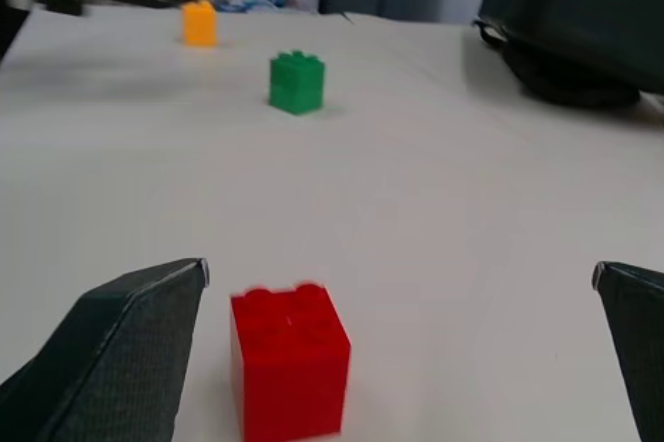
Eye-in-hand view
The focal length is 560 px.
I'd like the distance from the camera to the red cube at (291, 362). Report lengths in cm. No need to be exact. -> 14 cm.
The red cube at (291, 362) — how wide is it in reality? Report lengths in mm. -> 28 mm.
